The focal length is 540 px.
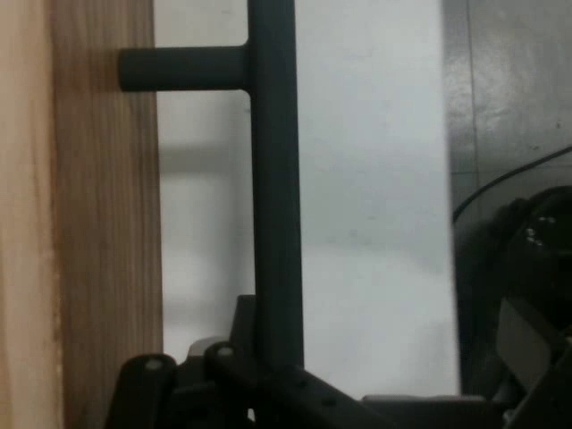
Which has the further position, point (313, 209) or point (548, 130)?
point (548, 130)

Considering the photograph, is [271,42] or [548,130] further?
[548,130]

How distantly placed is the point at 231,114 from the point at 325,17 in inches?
2.51

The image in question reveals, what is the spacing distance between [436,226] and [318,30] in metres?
0.108

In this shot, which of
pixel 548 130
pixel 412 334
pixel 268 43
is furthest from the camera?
pixel 548 130

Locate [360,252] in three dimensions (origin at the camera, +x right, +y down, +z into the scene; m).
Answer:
(0.035, 0.018, 0.253)

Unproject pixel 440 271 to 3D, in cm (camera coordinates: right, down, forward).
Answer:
(7.2, 2.7, 25.5)

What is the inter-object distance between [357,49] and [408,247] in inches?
3.78

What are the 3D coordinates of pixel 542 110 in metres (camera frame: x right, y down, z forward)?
(0.378, -0.153, 0.805)

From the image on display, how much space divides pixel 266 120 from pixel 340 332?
14.0 cm

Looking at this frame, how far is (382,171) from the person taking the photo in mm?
254

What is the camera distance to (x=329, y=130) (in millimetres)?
254

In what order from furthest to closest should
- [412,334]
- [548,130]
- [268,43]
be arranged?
1. [548,130]
2. [412,334]
3. [268,43]

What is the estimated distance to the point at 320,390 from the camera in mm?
106

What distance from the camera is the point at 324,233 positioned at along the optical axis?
25.3 cm

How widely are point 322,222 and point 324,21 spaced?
94mm

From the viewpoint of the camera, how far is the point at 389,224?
254mm

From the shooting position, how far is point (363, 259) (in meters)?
0.253

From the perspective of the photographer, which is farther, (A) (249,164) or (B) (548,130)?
(B) (548,130)

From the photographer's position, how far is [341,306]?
25.3 cm

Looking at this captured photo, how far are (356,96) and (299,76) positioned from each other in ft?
0.093

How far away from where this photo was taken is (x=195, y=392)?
0.386 feet

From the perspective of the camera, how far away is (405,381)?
0.831ft
